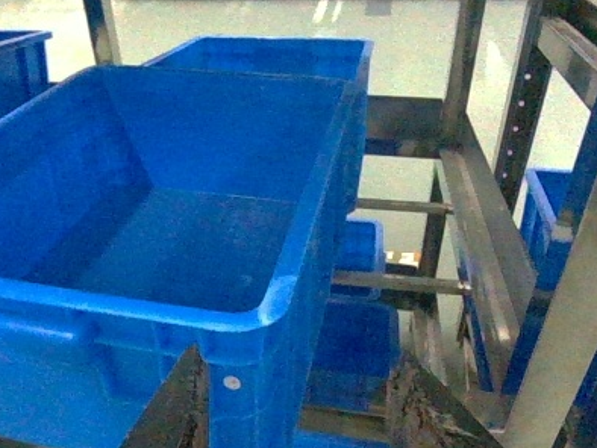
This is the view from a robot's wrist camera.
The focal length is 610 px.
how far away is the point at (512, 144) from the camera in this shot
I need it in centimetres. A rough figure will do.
Roughly 111 cm.
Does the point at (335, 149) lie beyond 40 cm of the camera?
Yes.
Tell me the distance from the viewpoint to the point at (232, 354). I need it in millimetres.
Roughly 325 mm.
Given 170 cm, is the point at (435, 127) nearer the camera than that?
Yes.
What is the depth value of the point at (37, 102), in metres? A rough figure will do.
Roughly 0.61 m.
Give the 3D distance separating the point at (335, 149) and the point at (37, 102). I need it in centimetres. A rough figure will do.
Roughly 32 cm.
